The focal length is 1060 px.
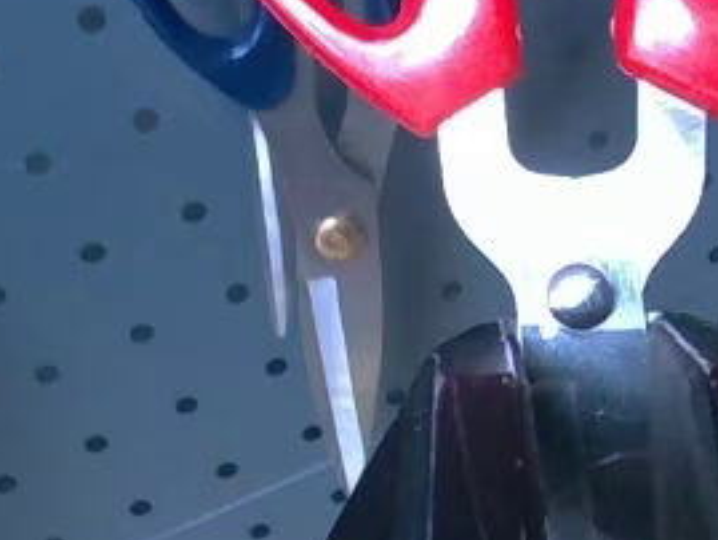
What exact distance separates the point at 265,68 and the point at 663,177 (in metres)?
0.111

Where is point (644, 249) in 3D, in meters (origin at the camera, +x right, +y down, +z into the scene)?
(0.027, -0.002, 0.099)

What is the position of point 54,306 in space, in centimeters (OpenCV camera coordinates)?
(-7.0, 0.9, 25.7)

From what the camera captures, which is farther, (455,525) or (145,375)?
(145,375)

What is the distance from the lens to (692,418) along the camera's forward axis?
0.083m

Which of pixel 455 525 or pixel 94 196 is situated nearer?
pixel 455 525

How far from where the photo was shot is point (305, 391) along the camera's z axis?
11.09 inches

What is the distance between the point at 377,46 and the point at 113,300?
0.558ft

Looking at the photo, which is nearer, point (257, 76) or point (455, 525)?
point (455, 525)

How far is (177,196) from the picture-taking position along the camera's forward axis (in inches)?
9.72

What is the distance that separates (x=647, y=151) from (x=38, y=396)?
0.205m

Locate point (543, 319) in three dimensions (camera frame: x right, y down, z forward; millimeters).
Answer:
(18, 5, 101)

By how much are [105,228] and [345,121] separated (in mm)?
72

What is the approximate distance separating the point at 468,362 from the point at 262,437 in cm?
20.1

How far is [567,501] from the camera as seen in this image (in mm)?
100

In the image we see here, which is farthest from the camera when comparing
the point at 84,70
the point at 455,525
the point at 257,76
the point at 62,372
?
the point at 62,372

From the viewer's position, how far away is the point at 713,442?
0.077m

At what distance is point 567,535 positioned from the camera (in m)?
0.100

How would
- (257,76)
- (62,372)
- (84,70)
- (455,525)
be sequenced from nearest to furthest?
(455,525) → (257,76) → (84,70) → (62,372)

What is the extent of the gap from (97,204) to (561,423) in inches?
6.56

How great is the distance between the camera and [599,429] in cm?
9.9

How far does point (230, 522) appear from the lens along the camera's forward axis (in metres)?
0.302

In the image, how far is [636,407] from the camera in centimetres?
9.8
